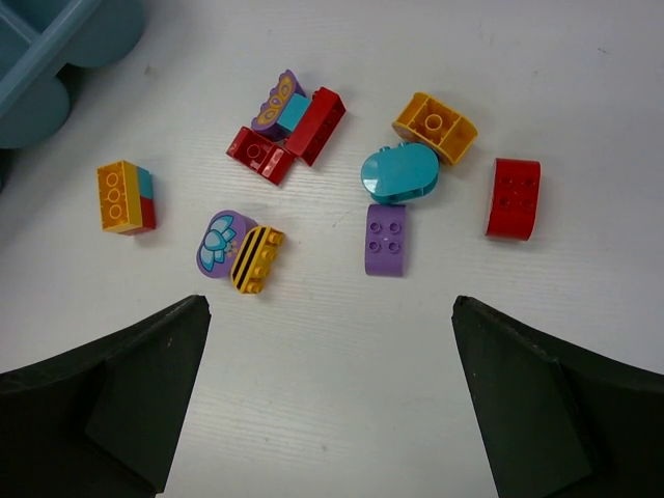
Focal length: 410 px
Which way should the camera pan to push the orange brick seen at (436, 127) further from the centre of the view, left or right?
left
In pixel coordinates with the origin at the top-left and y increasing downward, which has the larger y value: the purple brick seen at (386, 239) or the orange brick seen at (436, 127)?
the purple brick
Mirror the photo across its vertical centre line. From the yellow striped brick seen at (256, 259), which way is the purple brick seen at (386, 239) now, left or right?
left
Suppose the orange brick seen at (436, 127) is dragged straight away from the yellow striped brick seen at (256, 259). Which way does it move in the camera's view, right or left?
right
